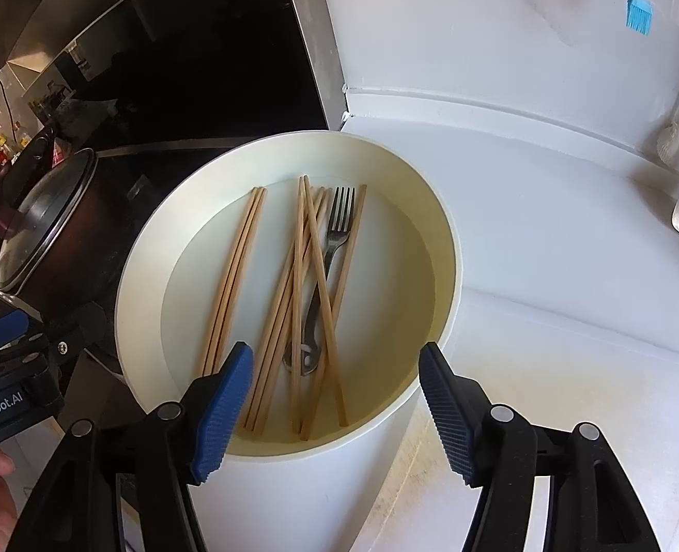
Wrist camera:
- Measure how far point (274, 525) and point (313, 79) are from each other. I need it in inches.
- 17.2 in
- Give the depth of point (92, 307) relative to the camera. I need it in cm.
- 11.8 cm
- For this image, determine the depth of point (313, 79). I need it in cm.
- 30.7 cm
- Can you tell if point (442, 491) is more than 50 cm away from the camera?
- no
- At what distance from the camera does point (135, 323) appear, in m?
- 0.240 m
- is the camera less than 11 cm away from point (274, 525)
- no
